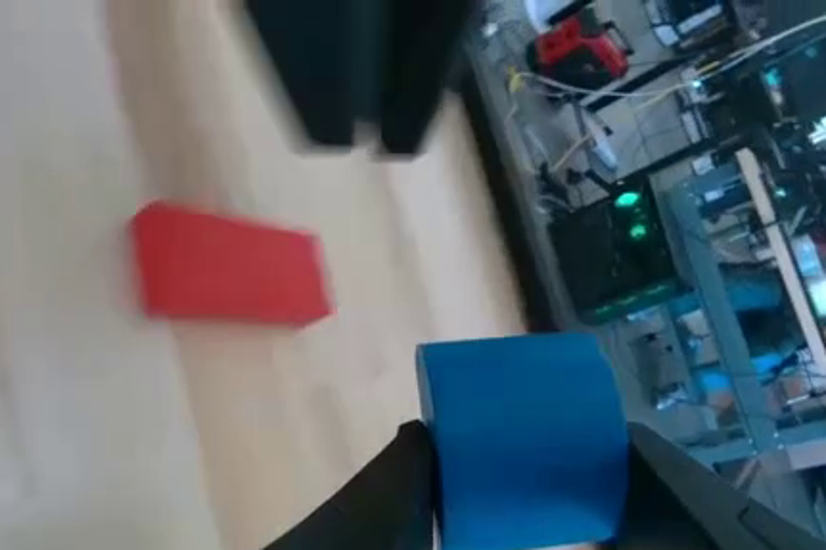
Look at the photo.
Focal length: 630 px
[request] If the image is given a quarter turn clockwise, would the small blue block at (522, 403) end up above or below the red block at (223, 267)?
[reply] Below
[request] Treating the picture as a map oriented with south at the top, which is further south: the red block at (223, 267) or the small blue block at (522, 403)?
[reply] The red block
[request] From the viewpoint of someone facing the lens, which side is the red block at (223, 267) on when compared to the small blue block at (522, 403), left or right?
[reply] Right
